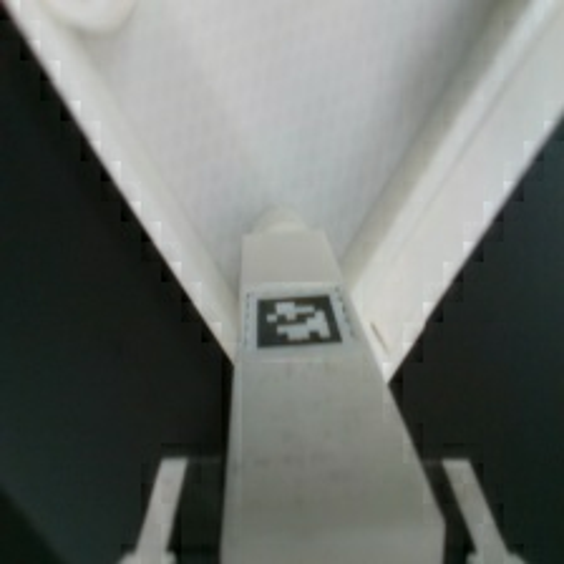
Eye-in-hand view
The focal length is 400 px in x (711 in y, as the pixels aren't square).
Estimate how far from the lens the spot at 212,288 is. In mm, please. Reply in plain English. Seen from the camera, the spot at 212,288 lies at a depth of 159 mm.
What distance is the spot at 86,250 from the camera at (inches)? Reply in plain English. Looking through the camera, the spot at 86,250 is about 6.9 in away.
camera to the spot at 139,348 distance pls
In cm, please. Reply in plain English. The spot at 139,348 has a depth from the camera of 18.3 cm.
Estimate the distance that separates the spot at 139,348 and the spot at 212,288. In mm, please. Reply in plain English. Straight-line distance, the spot at 139,348 to the spot at 212,288: 47 mm.
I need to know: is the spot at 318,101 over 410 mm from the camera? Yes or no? no
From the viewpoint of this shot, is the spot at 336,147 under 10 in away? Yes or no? yes
